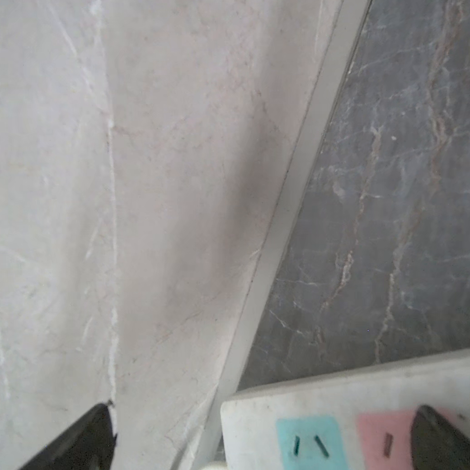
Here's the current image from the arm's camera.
What lateral offset do the fingertips have to make up to be aligned with the power strip at (459, 383)?
A) 0.058 m to the left
B) 0.058 m to the right
Answer: B)
What's the camera's distance to the power strip at (459, 383)?
A) 0.092 m
B) 0.050 m
Answer: A)
In the end effector frame, what up/down move lines me up with the power strip at (459, 383), in meters?
Answer: 0.012 m up
